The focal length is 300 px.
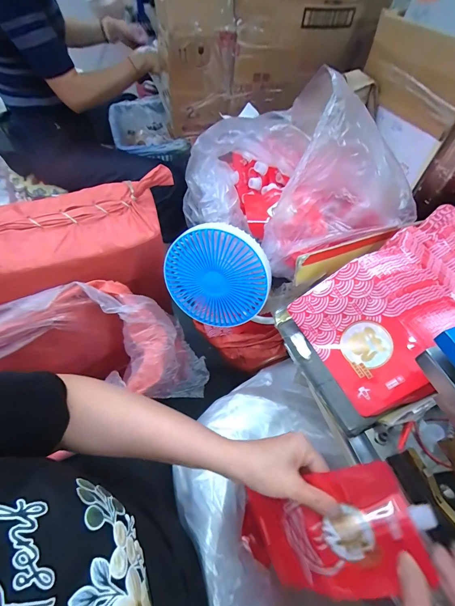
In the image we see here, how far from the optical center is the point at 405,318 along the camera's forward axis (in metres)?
0.390

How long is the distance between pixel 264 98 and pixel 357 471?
0.848 meters

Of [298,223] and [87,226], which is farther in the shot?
[87,226]

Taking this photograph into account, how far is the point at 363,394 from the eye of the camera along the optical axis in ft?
1.255

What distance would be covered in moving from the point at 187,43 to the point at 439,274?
701mm

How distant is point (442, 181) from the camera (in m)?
0.482

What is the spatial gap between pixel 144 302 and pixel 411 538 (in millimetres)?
452

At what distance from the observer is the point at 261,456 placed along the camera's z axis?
1.025 ft

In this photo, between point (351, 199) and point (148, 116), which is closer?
point (351, 199)

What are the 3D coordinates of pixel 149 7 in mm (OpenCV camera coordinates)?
(-292, -1107, 1119)

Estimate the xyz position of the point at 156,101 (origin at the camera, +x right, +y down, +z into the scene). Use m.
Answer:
(-0.311, -0.884, 1.307)

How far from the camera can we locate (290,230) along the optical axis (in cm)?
43.8

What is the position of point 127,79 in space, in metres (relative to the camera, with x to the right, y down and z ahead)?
(-0.287, -0.645, 0.859)

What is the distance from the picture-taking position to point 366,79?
1.913ft

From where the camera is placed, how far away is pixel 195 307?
0.490 meters

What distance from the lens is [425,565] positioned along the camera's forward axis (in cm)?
27.0

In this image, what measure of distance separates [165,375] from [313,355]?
27.5cm

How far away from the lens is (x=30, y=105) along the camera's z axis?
83.0 centimetres

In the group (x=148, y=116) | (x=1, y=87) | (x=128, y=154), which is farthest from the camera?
(x=148, y=116)

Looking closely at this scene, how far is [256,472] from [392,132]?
2.183 feet

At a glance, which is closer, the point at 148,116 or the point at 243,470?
the point at 243,470

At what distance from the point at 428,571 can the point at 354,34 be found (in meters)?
0.935

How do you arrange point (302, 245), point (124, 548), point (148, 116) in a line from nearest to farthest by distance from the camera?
point (124, 548) < point (302, 245) < point (148, 116)
